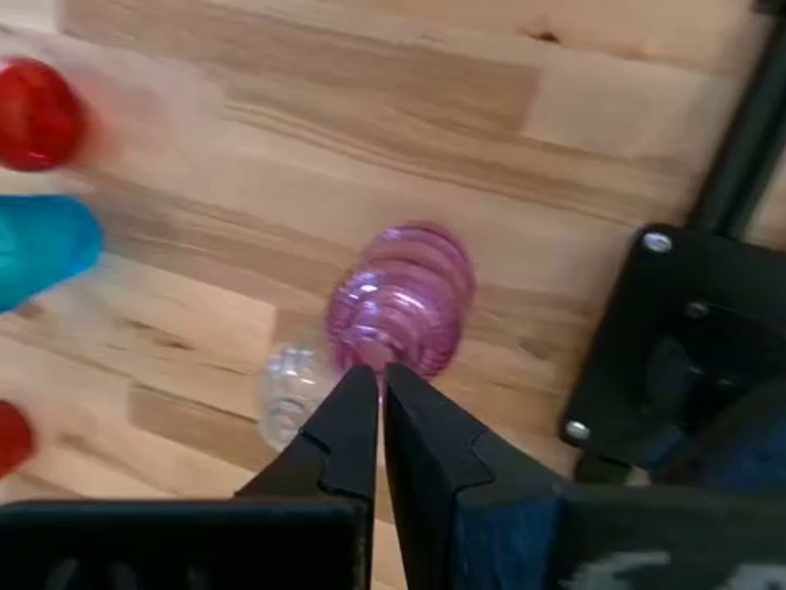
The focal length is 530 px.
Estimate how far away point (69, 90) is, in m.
0.33
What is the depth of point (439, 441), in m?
0.07
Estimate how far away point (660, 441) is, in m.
0.27
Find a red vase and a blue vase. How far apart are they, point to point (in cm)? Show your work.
Red vase: at (9, 113), depth ≈ 30.2 cm
Blue vase: at (5, 245), depth ≈ 29.6 cm
Gap across the image ≈ 7.5 cm
Depth gap = 30.2 - 29.6 = 0.6 cm
Straight-line distance = √(gap across the image² + depth gap²) = √(7.5² + 0.6²) = 7.5 cm
